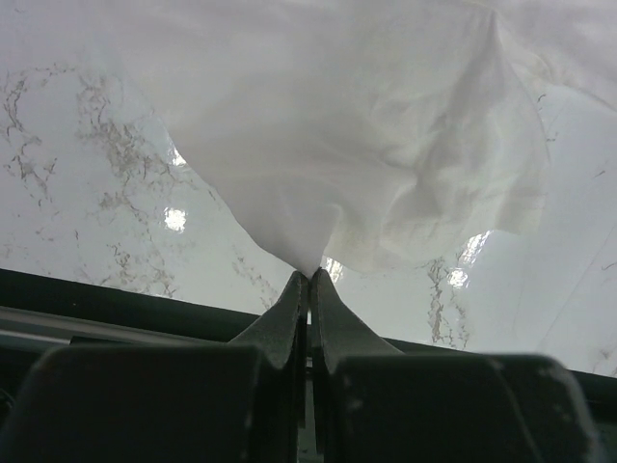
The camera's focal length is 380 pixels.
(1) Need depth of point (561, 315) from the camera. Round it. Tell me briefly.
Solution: Point (561, 315) lies at roughly 23 cm from the camera.
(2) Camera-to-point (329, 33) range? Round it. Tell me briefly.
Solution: The camera sees point (329, 33) at a depth of 16 cm.
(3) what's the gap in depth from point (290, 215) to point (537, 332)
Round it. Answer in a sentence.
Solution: Taking point (290, 215) as the reference, point (537, 332) is farther away by 5 cm.
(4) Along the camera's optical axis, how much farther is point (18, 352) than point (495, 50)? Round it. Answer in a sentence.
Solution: The additional distance from the camera to point (18, 352), beyond point (495, 50), is 4 cm.
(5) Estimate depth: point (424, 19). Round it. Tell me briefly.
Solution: Point (424, 19) appears at a camera distance of 16 cm.
